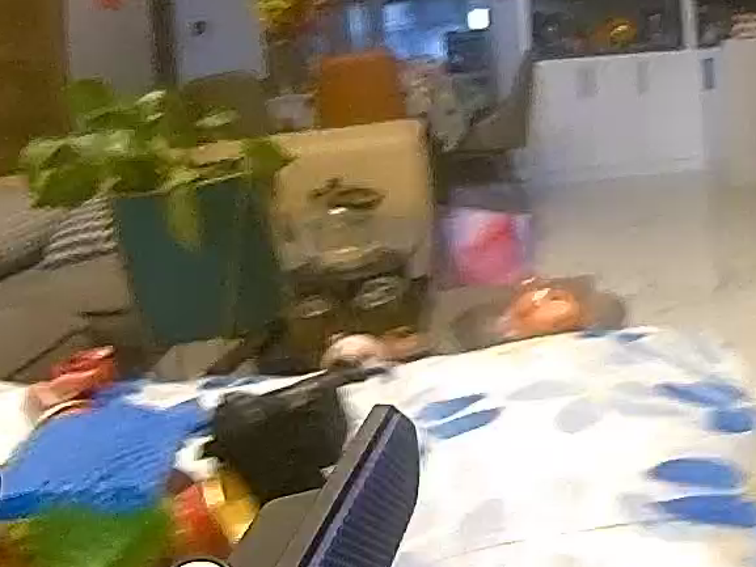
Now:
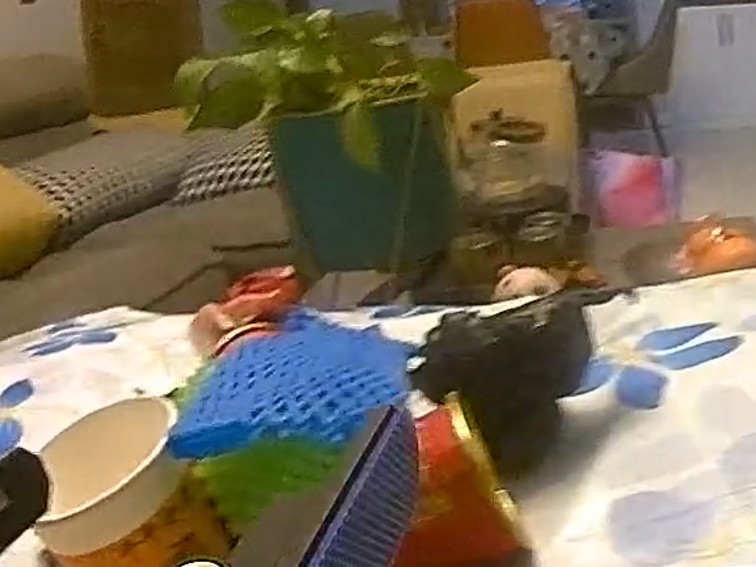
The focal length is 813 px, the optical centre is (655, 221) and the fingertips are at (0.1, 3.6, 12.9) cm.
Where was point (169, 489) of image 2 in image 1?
out of view
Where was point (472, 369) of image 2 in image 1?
[244, 444]
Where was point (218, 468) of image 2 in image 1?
[30, 530]
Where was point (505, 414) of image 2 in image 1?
[274, 482]
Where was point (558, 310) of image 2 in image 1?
[317, 391]
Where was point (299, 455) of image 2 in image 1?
[85, 522]
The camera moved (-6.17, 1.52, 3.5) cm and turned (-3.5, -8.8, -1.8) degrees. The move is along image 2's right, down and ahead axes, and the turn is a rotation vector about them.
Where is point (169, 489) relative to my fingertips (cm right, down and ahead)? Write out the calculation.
In image 1: out of view, so can't triangulate
Estimated depth ≈ 20.9 cm
Right of the camera ≈ -15.1 cm
Down from the camera ≈ 8.3 cm
From the fingertips = (right, down, depth) - fingertips = (-15.1, 8.3, 20.9) - (0.1, 3.6, 12.9) = (-15.2, 4.7, 8.0) cm
Between the fingers? no
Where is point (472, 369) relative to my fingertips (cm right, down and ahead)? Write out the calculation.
In image 1: (244, 444)
Lens distortion: too large to triangulate
Estimated depth ≈ 31.0 cm
Right of the camera ≈ -7.2 cm
Down from the camera ≈ 5.8 cm
From the fingertips = (right, down, depth) - fingertips = (-7.2, 5.8, 31.0) - (0.1, 3.6, 12.9) = (-7.3, 2.2, 18.1) cm
Between the fingers? no
